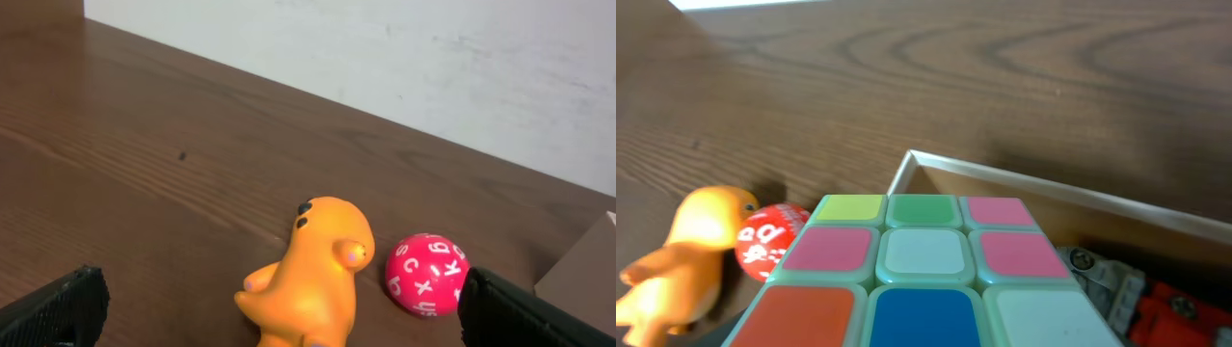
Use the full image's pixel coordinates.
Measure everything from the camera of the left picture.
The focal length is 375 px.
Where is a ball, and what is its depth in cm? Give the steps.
Pixel: (427, 273)
Edges: (413, 312), (436, 235)
Apparent size = √((436 - 413)² + (312 - 235)²) = 80 px
True size ≈ 6.2 cm
Depth = focal length · true size / apparent size = 375 · 6.2 / 80 = 29.1 cm
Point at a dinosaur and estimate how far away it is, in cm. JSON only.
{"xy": [316, 282], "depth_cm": 23.0}
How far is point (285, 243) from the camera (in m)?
0.338
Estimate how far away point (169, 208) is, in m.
0.342
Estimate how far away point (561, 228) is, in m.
0.456
